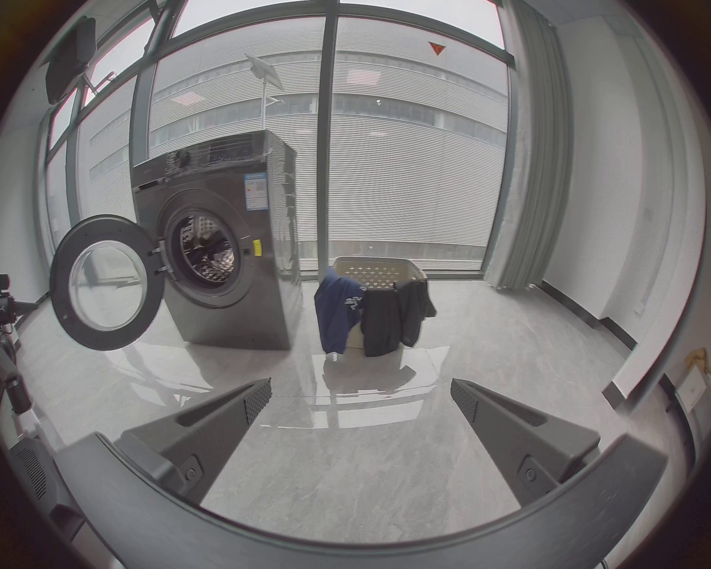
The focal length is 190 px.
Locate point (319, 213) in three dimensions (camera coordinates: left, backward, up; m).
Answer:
(0.228, -1.149, 0.442)

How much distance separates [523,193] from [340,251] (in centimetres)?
145.6

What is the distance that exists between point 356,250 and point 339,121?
0.91 metres

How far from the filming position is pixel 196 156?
41.1cm

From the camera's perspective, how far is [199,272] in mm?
689

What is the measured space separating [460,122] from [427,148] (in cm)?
36.6

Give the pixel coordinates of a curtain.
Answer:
[529,171]

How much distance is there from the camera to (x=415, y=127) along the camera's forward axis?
3.470ft

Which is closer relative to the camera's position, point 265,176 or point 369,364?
point 265,176

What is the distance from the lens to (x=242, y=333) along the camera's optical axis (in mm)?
740

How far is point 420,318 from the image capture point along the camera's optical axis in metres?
0.71

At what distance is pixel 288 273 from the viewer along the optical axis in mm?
760

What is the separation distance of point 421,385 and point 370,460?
345 millimetres

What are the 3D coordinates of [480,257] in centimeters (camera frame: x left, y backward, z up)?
(-116.8, -161.1, 25.5)

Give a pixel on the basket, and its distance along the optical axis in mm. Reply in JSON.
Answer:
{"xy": [378, 273], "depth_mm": 937}

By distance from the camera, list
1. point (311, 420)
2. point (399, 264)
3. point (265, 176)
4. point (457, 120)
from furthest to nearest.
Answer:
point (457, 120) → point (399, 264) → point (311, 420) → point (265, 176)

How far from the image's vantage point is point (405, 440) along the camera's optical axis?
1.624ft

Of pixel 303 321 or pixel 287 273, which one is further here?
pixel 303 321

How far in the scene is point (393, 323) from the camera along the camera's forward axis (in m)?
0.72
